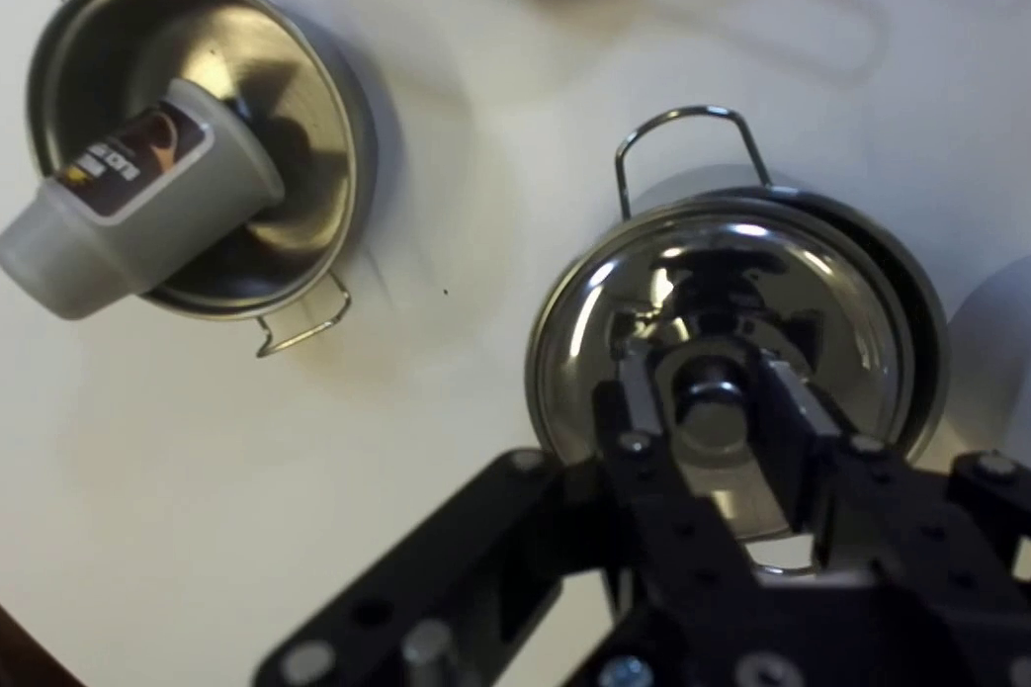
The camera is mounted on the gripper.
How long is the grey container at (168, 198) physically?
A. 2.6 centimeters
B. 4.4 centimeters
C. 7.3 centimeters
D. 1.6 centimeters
C.

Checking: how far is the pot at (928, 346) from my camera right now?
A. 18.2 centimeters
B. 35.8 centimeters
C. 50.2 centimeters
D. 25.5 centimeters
A.

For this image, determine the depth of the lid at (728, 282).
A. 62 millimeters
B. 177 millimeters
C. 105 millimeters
B.

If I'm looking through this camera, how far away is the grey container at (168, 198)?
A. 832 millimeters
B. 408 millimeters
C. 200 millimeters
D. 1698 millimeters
C.

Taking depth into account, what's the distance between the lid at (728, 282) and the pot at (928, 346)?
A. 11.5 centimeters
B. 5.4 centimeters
B.

